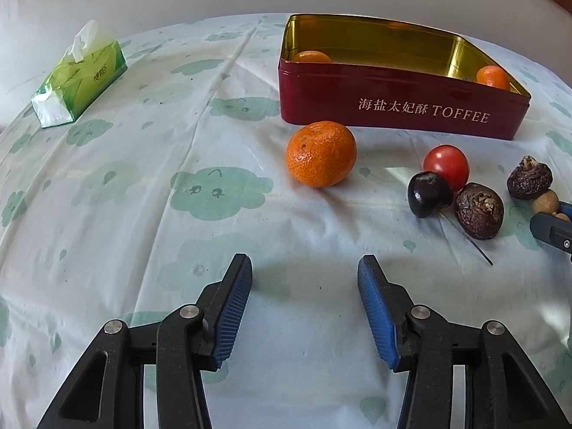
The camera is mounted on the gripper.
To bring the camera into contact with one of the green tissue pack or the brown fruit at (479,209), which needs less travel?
the brown fruit
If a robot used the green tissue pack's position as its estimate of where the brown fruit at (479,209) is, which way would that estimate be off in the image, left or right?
left
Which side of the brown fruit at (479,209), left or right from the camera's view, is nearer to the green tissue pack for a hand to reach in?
left
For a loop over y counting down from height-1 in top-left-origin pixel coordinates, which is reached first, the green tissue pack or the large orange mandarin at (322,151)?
the large orange mandarin
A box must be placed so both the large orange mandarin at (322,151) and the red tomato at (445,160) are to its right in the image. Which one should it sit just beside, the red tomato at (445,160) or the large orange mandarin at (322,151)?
the large orange mandarin
